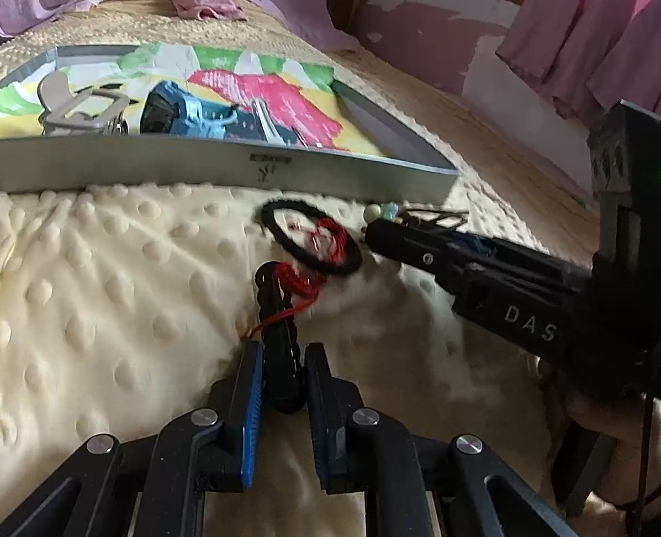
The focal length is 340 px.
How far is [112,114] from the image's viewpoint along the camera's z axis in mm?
139

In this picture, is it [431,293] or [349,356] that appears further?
[431,293]

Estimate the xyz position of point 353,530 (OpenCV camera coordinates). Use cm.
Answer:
(1.0, 7.9, 8.1)

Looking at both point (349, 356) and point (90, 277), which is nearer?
point (90, 277)

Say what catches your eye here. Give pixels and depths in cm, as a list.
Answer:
- grey tray [189, 166]: 15.1 cm
- black hair clip [280, 324]: 11.7 cm

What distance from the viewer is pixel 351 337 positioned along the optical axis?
13.2 cm

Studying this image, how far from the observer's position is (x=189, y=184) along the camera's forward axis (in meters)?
0.16

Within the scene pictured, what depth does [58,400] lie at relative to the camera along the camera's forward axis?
69 mm

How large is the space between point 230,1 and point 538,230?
103.4 cm

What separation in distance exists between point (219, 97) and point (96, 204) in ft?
0.69

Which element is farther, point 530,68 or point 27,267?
point 530,68

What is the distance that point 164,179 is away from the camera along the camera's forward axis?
150 mm

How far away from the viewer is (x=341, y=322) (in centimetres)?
13.6

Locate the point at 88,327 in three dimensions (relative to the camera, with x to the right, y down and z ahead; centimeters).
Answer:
(-7.6, 1.9, 8.6)

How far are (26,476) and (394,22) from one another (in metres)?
1.79

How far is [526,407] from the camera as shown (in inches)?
5.40

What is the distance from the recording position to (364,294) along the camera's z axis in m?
0.15

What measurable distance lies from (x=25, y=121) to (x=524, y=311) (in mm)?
296
